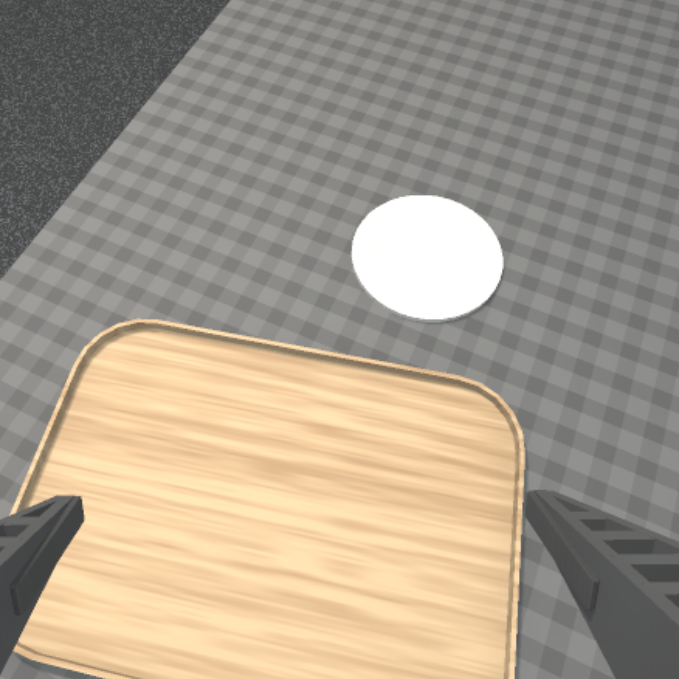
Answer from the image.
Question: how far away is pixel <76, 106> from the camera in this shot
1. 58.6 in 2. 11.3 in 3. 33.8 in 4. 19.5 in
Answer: 1

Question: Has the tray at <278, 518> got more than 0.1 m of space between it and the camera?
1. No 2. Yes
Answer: 2

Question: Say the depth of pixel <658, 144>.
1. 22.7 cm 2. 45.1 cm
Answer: 2

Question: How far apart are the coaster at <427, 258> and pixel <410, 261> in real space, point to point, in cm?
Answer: 1.2 cm

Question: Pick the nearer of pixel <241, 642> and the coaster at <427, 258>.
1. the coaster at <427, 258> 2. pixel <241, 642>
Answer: 2

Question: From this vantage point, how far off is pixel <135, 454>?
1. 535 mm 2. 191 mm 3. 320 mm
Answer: 3

